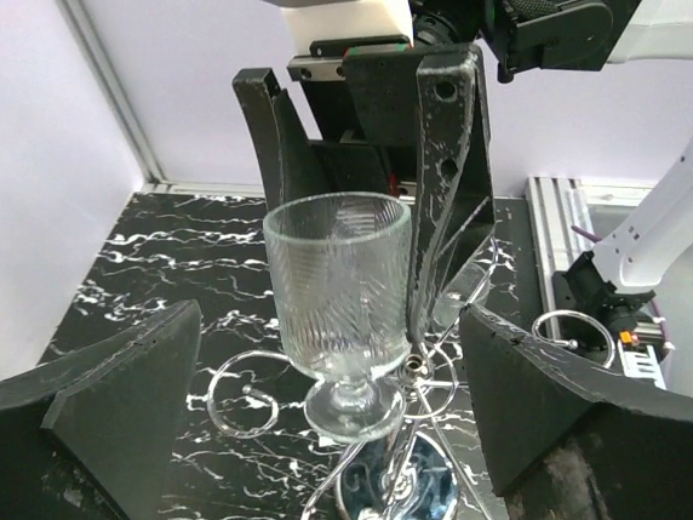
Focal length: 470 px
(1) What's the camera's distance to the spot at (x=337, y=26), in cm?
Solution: approximately 20.7 centimetres
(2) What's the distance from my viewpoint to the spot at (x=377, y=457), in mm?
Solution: approximately 551 millimetres
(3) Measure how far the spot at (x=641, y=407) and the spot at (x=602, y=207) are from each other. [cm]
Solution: approximately 84.7 centimetres
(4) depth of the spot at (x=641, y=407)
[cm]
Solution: approximately 7.1 centimetres
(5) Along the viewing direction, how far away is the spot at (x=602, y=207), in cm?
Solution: approximately 81.3 centimetres
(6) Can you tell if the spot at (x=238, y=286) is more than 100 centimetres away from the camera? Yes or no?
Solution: no
